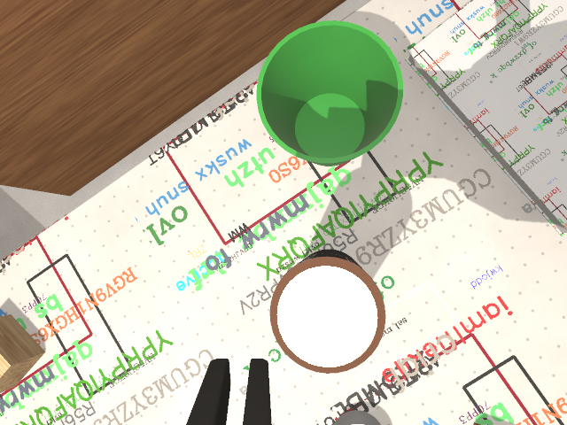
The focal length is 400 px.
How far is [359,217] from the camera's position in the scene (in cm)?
31.1

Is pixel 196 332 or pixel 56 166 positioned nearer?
pixel 196 332

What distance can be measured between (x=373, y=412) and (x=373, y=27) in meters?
0.302

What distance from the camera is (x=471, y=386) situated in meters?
0.293

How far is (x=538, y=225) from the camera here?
0.295 meters

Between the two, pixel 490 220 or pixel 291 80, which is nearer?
pixel 291 80

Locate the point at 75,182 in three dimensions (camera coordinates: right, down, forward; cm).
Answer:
(-53.6, -7.7, 102.4)

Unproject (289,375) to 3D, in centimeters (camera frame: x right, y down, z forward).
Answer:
(0.4, 12.8, 31.0)

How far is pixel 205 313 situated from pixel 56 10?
0.511m

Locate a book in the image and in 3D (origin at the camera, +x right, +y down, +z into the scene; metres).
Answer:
(508, 89), at (0.164, -0.090, 0.290)

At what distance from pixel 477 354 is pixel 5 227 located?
1.205 meters

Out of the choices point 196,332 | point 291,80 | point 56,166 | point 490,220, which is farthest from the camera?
point 56,166

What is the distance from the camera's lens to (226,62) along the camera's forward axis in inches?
36.94

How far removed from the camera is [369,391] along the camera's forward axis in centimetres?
30.2

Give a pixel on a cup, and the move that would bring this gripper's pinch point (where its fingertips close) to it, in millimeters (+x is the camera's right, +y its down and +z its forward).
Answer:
(330, 92), offset (47, -133, 222)

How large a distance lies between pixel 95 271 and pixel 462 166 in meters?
0.310

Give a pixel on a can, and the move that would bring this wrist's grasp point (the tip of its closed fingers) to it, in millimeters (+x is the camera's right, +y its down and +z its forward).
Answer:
(328,312), offset (30, 8, 85)

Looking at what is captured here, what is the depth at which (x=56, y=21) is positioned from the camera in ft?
1.897

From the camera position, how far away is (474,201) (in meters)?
0.302

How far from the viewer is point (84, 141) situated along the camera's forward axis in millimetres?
884
